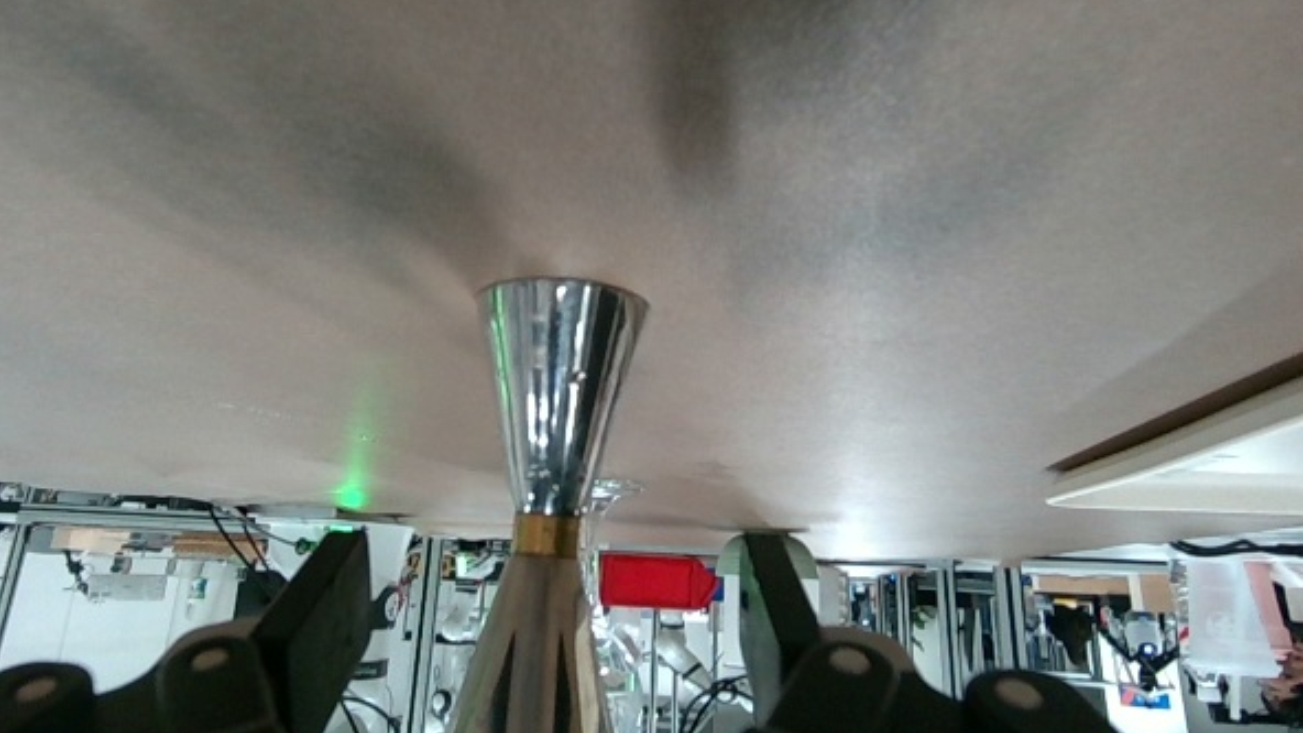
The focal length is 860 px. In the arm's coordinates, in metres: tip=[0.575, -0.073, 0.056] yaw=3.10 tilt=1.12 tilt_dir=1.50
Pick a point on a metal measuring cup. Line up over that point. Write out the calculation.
Metal measuring cup: at (557, 403)
Where the gripper would land: (551, 600)
Error right in the picture ≈ -0.001 m
Error up in the picture ≈ -0.005 m (measured parallel to the ground, though from here the point appears above the landing spot)
Picture right, in the arm's axes = (cos(yaw), sin(yaw)) = (cos(3.10), sin(3.10)) = (-0.999, 0.042)
Picture up, in the arm's axes = (-sin(yaw), cos(yaw)) = (-0.042, -0.999)
Move = error right * picture right + error up * picture up = -0.001 * (-0.999, 0.042) + (-0.005) * (-0.042, -0.999) = (0.001, 0.005) m
Target = tip + move = (0.575, -0.073) + (0.001, 0.005) = (0.576, -0.068) m
Distance to move = sqrt(0.001^2 + 0.005^2) = 0.005 m
Lined up to begin with (within 0.02 m)? 0.005 < 0.02, so yes
